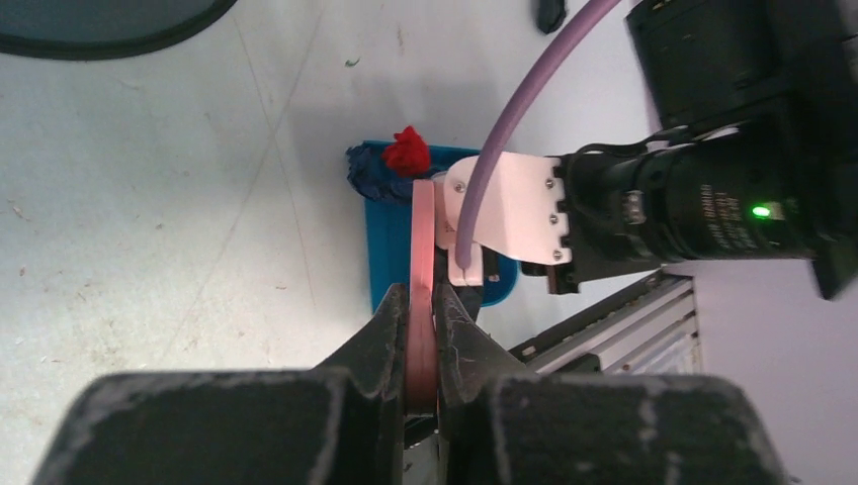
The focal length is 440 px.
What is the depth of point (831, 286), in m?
0.16
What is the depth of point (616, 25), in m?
0.47
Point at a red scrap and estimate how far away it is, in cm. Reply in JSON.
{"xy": [406, 157], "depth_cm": 28.1}
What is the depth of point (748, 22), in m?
0.15
